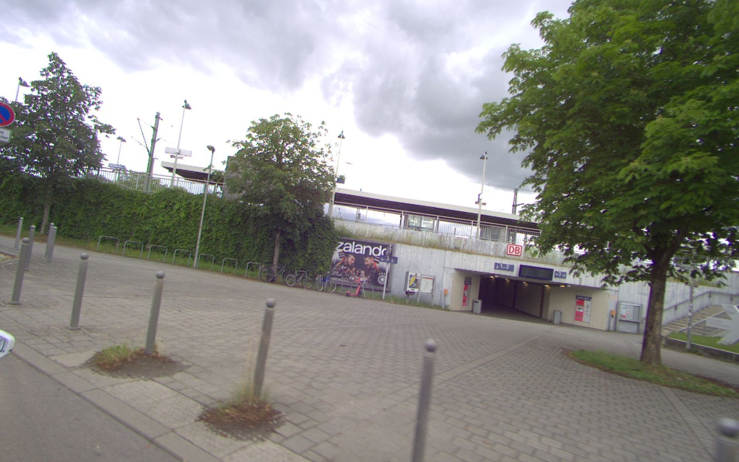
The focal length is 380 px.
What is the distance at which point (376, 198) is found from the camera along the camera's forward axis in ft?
121

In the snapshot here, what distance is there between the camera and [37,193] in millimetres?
22144

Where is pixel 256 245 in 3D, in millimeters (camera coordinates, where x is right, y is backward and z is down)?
(-6834, -22659, 217)

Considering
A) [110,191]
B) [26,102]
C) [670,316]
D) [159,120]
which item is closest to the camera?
[26,102]

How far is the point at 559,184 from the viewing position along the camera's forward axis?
10.3 meters

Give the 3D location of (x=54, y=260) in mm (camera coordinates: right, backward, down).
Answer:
(-8558, -10281, 493)

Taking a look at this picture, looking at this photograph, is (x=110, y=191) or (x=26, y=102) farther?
(x=110, y=191)

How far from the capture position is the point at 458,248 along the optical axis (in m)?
25.1

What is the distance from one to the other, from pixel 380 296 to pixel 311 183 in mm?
7161

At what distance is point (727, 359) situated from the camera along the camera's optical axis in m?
14.2

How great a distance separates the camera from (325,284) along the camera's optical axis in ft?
74.9

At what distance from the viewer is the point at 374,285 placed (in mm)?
23209

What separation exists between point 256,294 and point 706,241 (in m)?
12.0

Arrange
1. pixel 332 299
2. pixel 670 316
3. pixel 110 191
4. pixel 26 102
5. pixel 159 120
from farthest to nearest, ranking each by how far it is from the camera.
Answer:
pixel 159 120 → pixel 670 316 → pixel 110 191 → pixel 26 102 → pixel 332 299

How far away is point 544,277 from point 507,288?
10000mm

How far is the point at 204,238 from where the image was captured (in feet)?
73.9

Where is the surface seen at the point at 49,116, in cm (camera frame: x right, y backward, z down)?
(-1757, -2076, -657)

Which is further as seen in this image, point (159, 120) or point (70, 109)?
point (159, 120)

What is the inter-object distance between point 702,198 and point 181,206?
23220 millimetres

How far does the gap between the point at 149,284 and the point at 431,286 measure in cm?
1584

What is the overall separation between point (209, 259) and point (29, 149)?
32.0ft

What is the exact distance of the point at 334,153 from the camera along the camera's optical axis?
22.4 meters

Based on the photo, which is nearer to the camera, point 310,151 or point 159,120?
point 310,151
